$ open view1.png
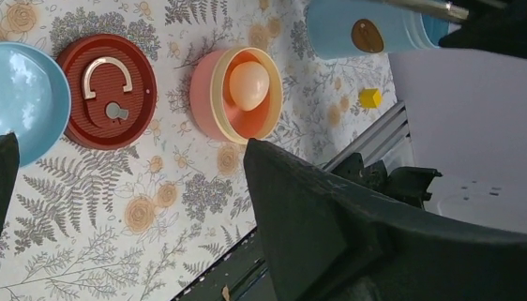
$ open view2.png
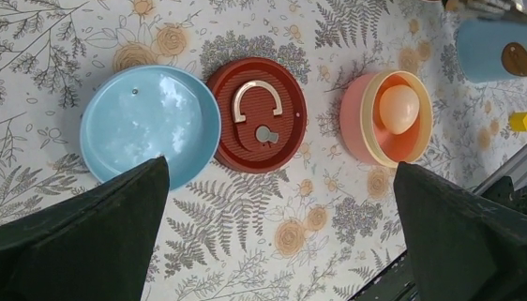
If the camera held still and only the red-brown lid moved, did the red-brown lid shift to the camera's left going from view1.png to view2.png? No.
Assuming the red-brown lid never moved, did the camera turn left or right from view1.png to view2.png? Left.
